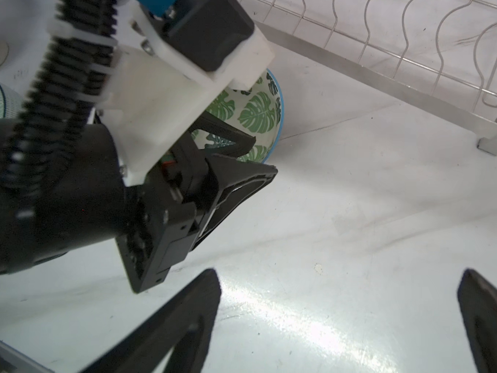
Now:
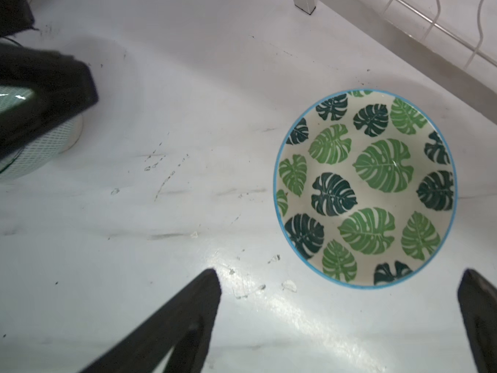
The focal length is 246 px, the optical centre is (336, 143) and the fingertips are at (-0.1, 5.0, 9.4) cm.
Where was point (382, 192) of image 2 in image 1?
[259, 133]
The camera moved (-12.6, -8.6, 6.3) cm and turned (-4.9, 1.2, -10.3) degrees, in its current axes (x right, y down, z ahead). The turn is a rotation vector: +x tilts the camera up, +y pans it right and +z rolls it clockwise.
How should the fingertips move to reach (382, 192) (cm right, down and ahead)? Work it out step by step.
Match in image 1: (259, 133)
Lens distortion: small
Without the rotation = (259, 133) rotated by (4.9, -1.2, 10.3) degrees = (258, 97)
Disparity in x = 258 - 382 = -124 px
Pixels from centre = 258 - 336 = -78 px
Depth = (focal length * move right - pixels from centre * move ahead) / disparity = (246 * (-12.6) - (-78) * 6.3) / (-124) = (-3099.6 - (-491.4)) / (-124) = -2608.2 / (-124) = 21.0 cm
Right of the camera ~ 3.9 cm
Down from the camera ~ 3.9 cm
From the fingertips = (right, down, depth) - fingertips = (3.9, 3.9, 21.0) - (-0.1, 5.0, 9.4) = (4.0, -1.1, 11.6) cm
Between the fingers? no
